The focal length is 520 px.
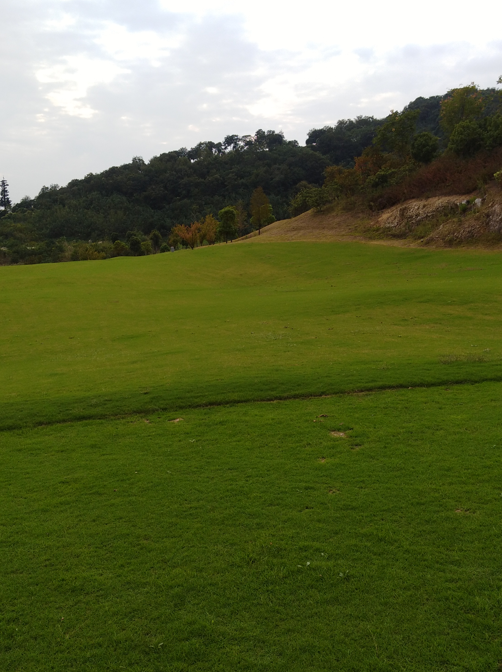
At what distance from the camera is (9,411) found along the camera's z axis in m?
13.0

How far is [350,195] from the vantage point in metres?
67.2

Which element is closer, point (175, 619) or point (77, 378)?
point (175, 619)

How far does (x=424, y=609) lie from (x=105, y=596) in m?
3.81

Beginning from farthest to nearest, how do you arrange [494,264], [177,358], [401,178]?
[401,178] → [494,264] → [177,358]

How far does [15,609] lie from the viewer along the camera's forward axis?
20.1 feet

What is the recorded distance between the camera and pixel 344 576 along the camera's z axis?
648 cm

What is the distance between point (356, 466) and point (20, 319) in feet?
73.9

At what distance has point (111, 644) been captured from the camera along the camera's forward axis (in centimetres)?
554

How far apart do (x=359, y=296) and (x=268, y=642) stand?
930 inches

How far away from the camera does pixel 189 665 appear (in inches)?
206

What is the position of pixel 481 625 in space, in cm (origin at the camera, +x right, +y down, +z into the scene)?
(252, 316, 562)

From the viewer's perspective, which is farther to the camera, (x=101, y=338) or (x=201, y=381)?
(x=101, y=338)

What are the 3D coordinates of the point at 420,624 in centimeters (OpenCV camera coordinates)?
(187, 317, 564)

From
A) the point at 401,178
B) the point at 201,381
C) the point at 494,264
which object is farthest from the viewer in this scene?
the point at 401,178

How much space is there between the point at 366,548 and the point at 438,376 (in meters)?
8.35

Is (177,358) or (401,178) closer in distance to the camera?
(177,358)

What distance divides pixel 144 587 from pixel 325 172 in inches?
2894

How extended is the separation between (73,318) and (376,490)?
21967 mm

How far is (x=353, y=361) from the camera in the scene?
16.2 m

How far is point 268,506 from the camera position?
27.0ft

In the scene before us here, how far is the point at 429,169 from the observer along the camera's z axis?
59.2m

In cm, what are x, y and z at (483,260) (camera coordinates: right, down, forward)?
(1726, -553, 3959)
